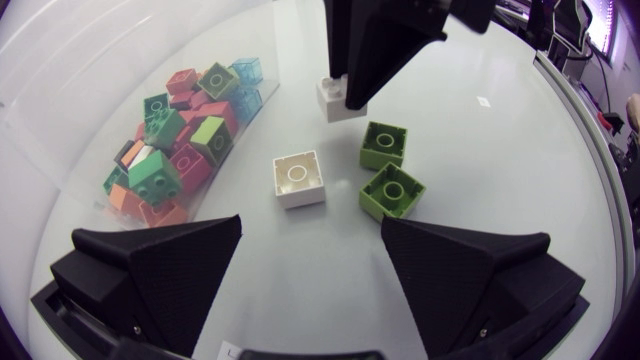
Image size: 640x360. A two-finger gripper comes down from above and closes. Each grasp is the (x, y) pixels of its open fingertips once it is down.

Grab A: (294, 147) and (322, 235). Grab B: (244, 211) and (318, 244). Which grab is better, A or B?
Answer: A

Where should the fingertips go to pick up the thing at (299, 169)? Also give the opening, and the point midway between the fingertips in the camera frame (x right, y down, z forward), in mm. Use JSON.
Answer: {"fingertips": [[266, 194], [337, 179]], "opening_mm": 53, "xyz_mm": [-7, 17, 164]}

